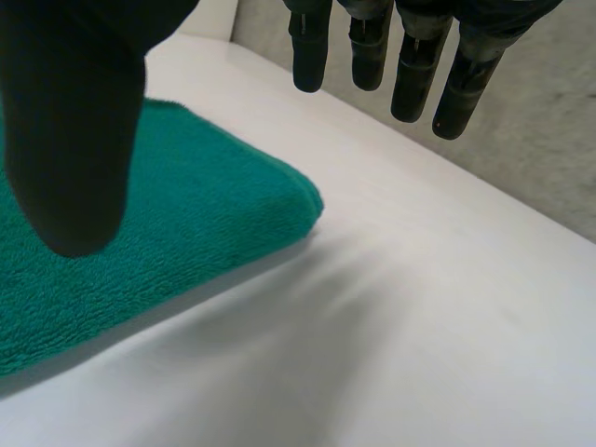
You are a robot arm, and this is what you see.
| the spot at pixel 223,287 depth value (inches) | 8.8 |
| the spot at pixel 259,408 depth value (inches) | 6.7 |
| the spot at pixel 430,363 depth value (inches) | 8.9 |
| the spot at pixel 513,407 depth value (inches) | 8.6 |
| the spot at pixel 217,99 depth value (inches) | 19.2 |
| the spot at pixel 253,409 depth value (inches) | 6.7 |
